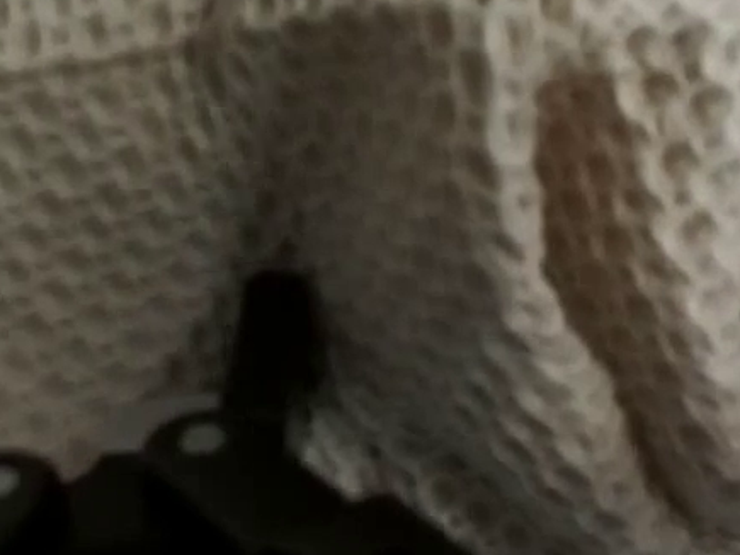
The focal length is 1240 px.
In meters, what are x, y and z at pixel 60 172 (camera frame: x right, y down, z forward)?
(-0.037, -0.013, 0.148)

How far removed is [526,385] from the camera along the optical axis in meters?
0.134

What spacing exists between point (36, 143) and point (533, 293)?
6.1 cm

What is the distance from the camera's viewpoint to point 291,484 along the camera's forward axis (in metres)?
0.108

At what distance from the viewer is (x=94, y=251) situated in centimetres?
15.1

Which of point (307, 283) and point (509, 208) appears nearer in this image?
point (509, 208)

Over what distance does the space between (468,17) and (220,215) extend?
4.5 cm

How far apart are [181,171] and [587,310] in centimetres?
5.0

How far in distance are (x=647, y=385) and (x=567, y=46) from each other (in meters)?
0.039

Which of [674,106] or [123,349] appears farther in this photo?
[123,349]

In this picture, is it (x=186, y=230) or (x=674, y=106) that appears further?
(x=186, y=230)

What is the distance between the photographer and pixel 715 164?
0.125 m

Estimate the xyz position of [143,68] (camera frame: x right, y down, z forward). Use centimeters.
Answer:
(-2.6, -2.4, 14.2)

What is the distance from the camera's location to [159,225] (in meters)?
0.150

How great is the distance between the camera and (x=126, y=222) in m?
0.150

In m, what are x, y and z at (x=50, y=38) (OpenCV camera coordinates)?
(-0.037, -0.028, 0.144)

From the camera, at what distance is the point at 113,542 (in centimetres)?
11.1

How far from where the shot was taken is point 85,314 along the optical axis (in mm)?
155

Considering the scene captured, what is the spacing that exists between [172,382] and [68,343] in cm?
1.4

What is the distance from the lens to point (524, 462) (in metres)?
0.139
